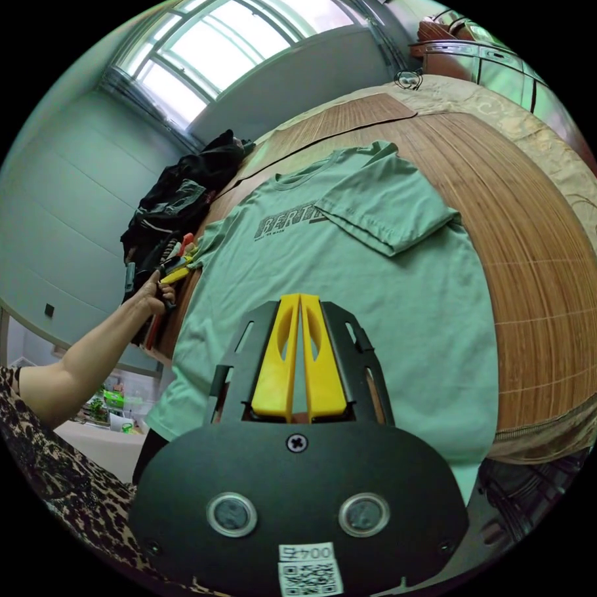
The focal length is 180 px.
Q: Estimate the distance from the camera to the spot at pixel (404, 304).
A: I'd estimate 7.1 in.
Q: Estimate the distance from the camera to the spot at pixel (280, 381).
A: I'd estimate 2.7 in.
Q: Estimate the distance from the camera to the spot at pixel (371, 325).
A: I'd estimate 7.5 in.
Q: Estimate the distance from the camera to the spot at pixel (419, 401).
A: I'd estimate 5.1 in.
Q: Estimate the distance from the camera to the spot at pixel (411, 326).
A: I'd estimate 6.6 in.
Q: Estimate the distance from the camera to the spot at pixel (186, 378).
A: I'd estimate 14.1 in.
Q: quick q: the spot at pixel (266, 393) under 6 in from the cam?
A: yes
Q: dist the spot at pixel (280, 381) to the spot at pixel (411, 326)?
A: I get 6.2 in.
